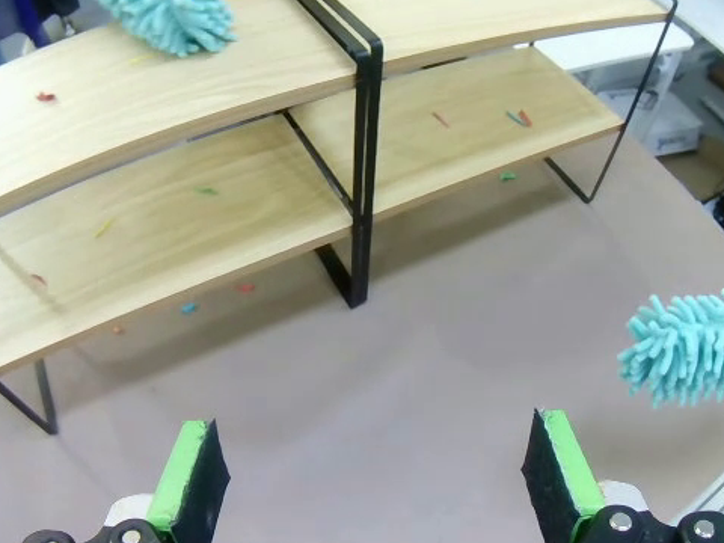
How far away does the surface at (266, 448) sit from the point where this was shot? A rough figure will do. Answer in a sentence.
Its depth is about 57 cm.
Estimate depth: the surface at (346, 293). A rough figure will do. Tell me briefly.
About 68 cm.
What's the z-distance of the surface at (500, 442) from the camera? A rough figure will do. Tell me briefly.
Somewhere near 59 cm.
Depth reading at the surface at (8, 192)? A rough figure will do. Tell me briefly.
Maybe 32 cm.
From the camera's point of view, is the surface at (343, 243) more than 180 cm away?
no
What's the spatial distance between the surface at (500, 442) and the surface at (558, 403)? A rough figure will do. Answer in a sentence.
My estimate is 9 cm.
